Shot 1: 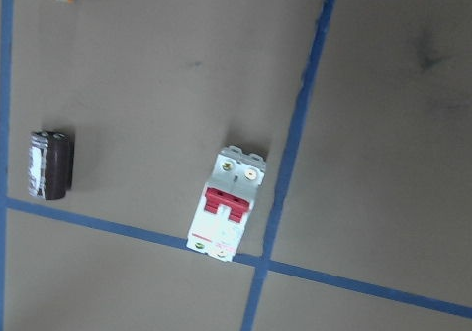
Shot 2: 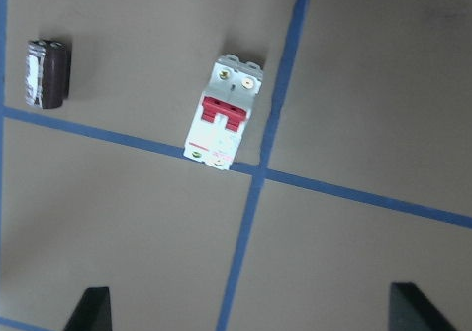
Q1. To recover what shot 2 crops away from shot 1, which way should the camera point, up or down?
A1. Up.

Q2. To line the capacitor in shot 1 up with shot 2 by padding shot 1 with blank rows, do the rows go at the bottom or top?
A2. Bottom.

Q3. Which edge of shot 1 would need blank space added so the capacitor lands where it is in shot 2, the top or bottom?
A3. Bottom.

